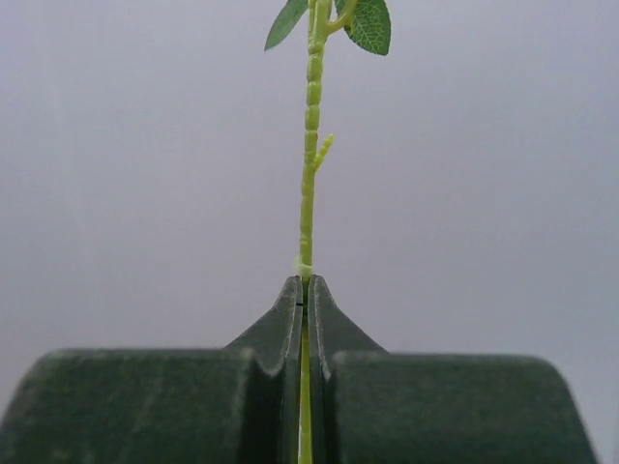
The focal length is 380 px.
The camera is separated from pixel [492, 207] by 52.7 cm.
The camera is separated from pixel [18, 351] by 63.4 cm.
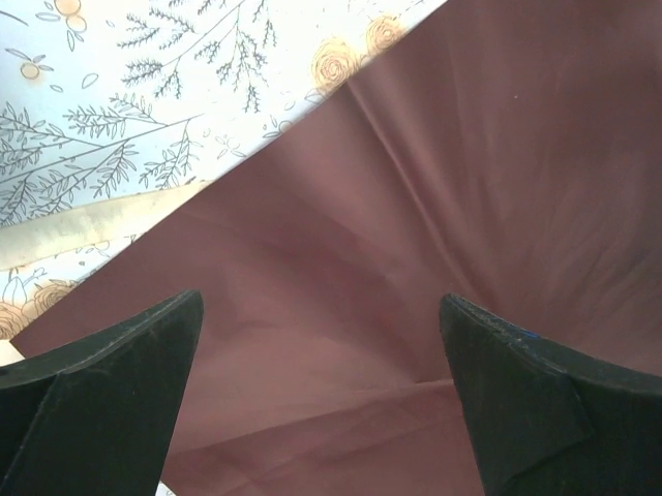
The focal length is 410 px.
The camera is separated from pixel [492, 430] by 10.2 cm.
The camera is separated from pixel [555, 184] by 35.4 cm.
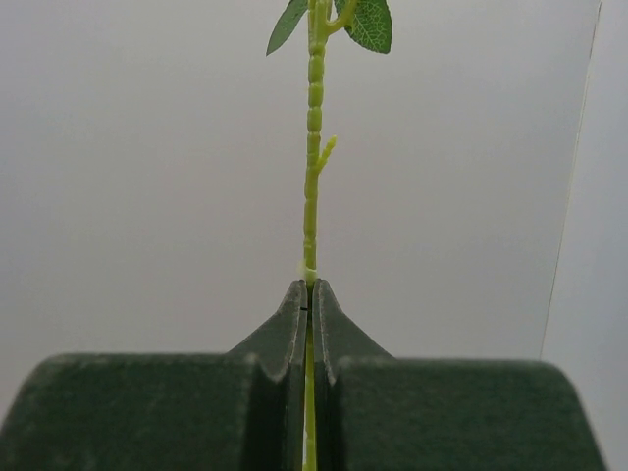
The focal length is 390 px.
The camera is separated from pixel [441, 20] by 48.0 cm.
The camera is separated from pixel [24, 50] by 45.5 cm.
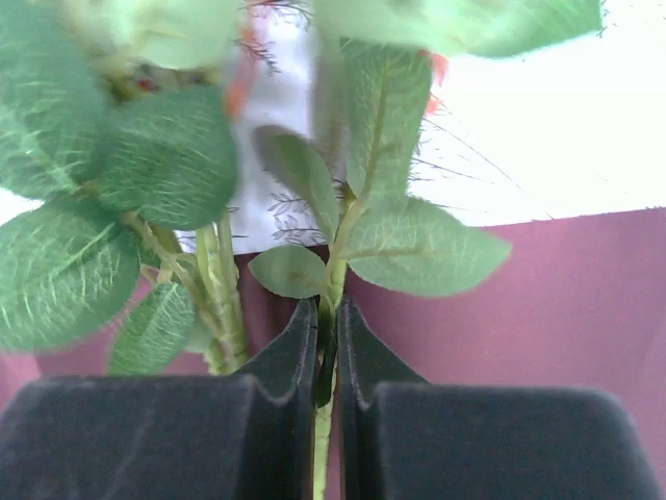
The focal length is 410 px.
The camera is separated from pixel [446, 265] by 11.6 cm.
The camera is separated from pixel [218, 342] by 14.4 cm.
